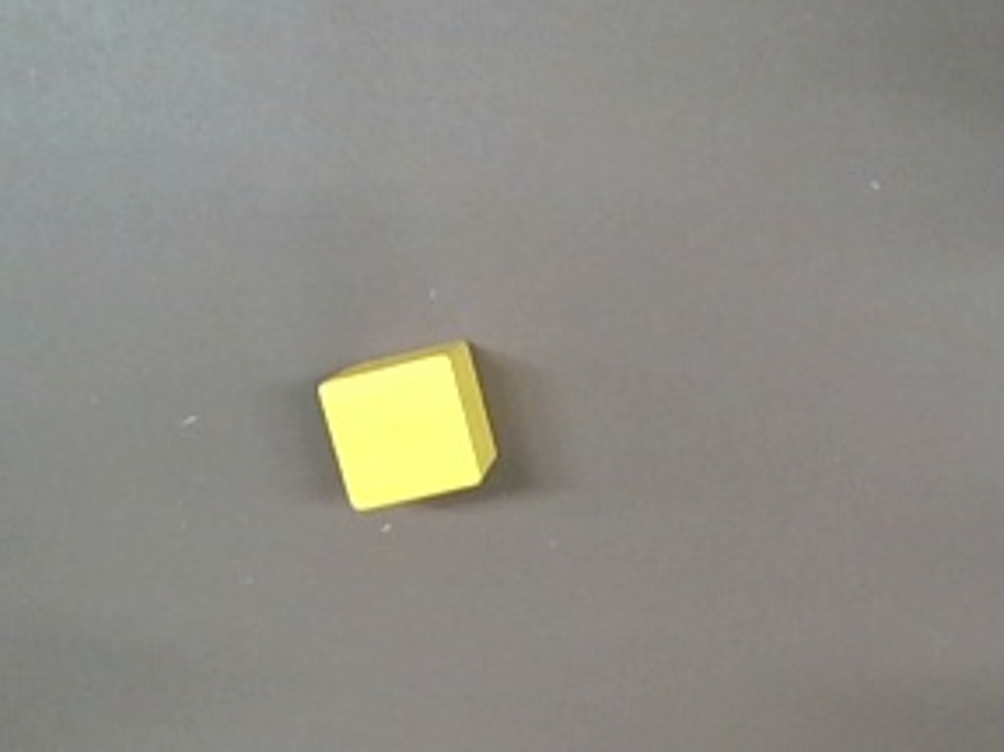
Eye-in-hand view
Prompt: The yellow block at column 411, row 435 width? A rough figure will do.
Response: 6 centimetres

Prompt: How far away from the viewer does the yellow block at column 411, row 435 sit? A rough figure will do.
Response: 49 centimetres

